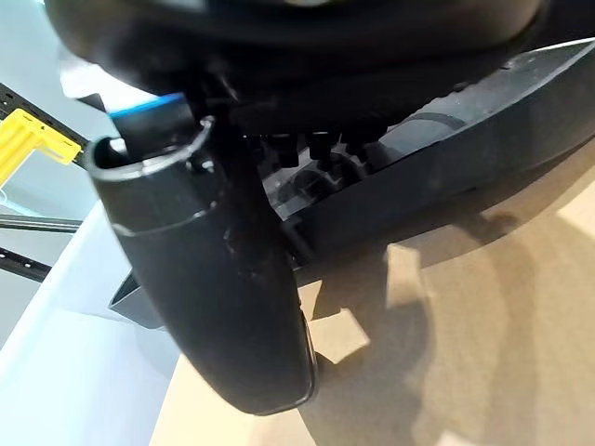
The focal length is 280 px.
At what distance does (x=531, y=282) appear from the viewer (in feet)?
0.246

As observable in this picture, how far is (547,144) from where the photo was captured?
8.1cm

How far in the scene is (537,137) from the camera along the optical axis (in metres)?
0.080

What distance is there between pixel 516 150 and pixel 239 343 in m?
0.094

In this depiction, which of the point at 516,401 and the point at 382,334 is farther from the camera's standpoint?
the point at 382,334

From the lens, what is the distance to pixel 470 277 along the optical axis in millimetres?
86

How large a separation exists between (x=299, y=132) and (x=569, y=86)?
0.073 m

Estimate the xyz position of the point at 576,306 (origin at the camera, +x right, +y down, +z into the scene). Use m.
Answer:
(0.068, 0.018, 0.066)

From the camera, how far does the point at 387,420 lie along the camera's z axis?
8.0 cm

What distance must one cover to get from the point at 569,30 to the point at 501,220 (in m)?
0.067

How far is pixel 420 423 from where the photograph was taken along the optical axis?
0.243ft

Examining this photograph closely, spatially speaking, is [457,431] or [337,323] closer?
[457,431]

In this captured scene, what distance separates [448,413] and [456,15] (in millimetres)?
87

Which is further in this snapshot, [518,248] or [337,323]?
[337,323]

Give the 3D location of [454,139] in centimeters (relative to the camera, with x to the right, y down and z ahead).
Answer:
(4.6, -2.7, 8.2)

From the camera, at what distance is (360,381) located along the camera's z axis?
0.297ft

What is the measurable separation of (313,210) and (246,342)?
1.79 inches

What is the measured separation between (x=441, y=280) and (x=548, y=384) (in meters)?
0.036

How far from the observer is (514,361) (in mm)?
68

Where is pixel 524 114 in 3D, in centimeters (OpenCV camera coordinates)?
(6.4, -3.3, 7.7)

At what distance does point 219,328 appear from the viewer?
63 millimetres
